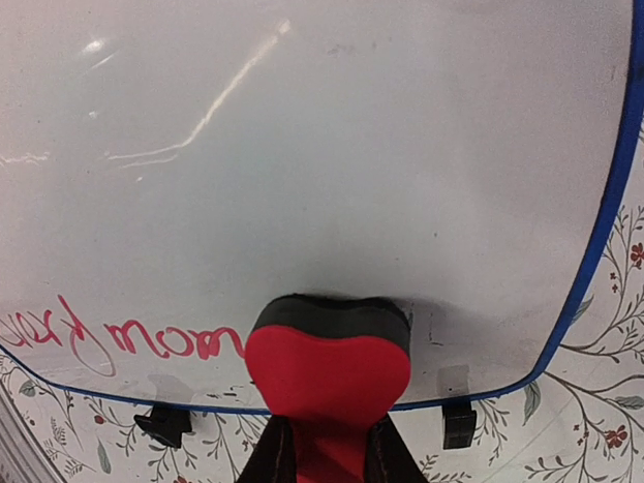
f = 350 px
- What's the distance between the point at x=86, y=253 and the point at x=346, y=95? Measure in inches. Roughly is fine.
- Around 3 inches.
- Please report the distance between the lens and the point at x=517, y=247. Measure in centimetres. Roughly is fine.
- It's about 7 centimetres away.
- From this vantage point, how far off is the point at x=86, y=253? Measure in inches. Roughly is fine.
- 3 inches.
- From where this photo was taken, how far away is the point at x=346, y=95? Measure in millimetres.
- Somewhere near 57 millimetres.
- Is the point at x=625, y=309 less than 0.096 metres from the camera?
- No.
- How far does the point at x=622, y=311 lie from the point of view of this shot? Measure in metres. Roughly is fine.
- 0.14 metres or so.
